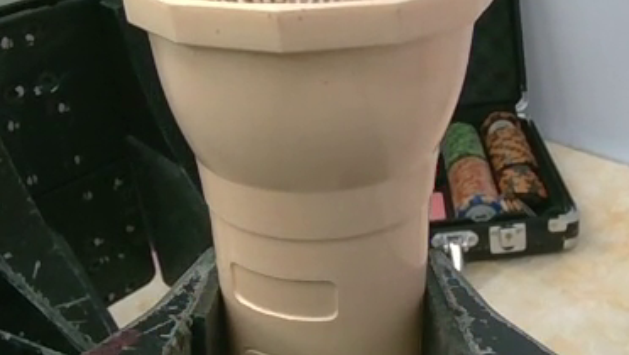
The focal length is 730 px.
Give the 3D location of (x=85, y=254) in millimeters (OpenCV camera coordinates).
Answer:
(-68, 23, 224)

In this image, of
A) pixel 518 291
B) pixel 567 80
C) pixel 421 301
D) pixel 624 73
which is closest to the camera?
pixel 421 301

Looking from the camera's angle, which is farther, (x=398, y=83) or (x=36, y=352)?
(x=36, y=352)

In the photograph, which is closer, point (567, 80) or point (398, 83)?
point (398, 83)

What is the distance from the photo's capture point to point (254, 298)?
112 millimetres

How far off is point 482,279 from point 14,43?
1.483 feet

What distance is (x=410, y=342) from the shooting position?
119 millimetres

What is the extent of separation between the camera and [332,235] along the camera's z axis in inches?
4.04

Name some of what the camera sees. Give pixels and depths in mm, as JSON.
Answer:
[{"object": "open black case", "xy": [497, 171], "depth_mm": 649}, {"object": "beige microphone", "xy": [311, 97], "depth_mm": 89}]

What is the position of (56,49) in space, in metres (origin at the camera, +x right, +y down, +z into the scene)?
(-0.070, -0.035, 0.203)

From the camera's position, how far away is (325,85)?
0.088 meters

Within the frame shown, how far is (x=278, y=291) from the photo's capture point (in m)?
0.109

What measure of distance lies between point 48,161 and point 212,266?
0.325ft

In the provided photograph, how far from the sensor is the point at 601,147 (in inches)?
29.50

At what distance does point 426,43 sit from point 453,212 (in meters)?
0.535

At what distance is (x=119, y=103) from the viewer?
0.218 meters

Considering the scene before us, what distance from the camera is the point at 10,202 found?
7.28 inches
